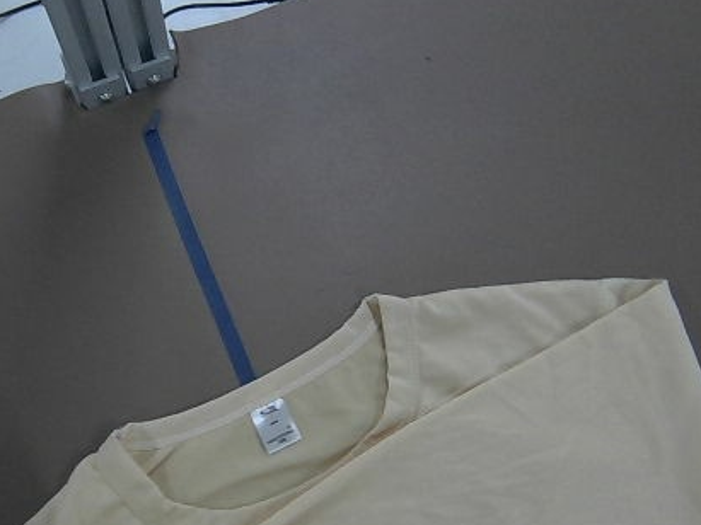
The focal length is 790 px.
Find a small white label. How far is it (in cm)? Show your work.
Position in the image: (273, 425)
Edges: (265, 406), (285, 447)
Size in the image = sqrt((285 - 265)^2 + (447 - 406)^2) = 46 px
Physical size: about 2.5 cm
Distance from the camera = focal length * physical size / size in the image = 790 * 2.5 / 46 = 42.9 cm
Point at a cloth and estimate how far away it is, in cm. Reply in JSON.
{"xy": [502, 505], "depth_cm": 42.1}
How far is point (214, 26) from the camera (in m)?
0.522
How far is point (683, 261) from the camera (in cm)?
46.0
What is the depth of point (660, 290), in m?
0.447
